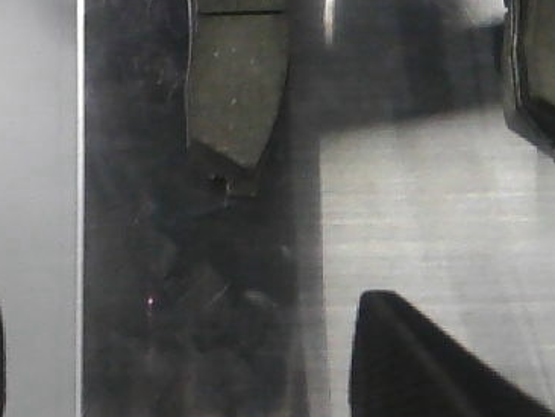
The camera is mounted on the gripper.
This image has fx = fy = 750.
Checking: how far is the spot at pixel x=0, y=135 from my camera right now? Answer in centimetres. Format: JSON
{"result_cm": 99.7}
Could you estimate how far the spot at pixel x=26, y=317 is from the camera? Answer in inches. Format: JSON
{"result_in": 36.5}
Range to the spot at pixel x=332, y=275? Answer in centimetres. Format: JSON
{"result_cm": 25.7}
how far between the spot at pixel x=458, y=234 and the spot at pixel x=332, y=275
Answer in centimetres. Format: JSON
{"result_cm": 4.5}
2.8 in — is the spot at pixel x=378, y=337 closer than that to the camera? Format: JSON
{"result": false}
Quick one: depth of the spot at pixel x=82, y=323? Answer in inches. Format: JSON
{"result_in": 9.6}
